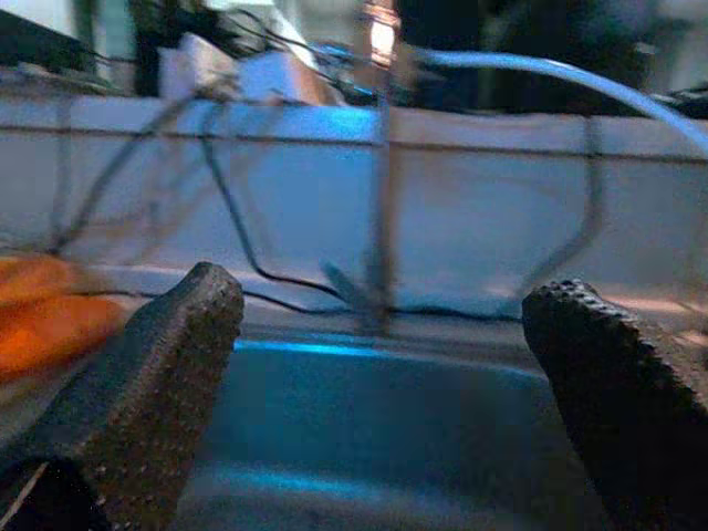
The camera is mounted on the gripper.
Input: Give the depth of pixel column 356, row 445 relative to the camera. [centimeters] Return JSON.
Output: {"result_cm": 43.9}
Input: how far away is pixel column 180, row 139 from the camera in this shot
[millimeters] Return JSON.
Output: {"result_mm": 469}
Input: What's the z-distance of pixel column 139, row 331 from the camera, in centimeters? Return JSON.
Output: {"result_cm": 7.0}
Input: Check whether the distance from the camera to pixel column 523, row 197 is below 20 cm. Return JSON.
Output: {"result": false}
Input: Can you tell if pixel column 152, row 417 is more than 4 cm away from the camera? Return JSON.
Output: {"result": true}
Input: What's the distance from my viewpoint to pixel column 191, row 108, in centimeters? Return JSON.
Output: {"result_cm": 45.8}
